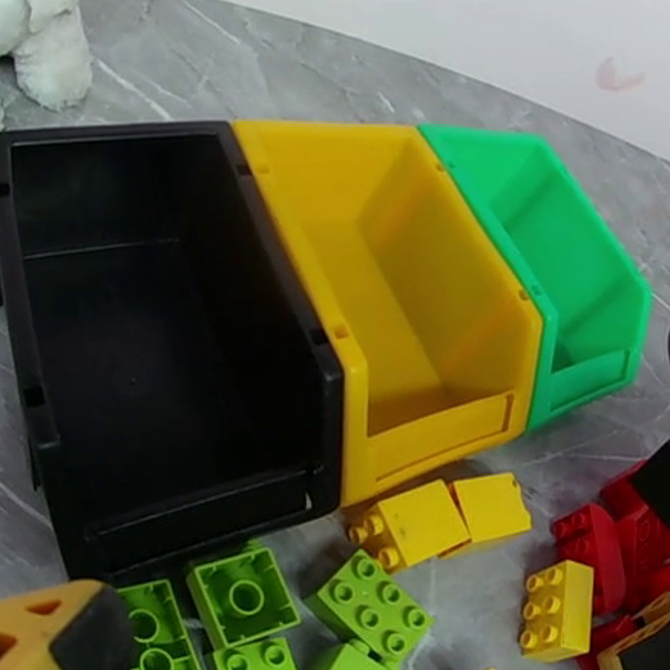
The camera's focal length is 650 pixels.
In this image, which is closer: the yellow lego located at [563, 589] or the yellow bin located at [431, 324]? the yellow lego
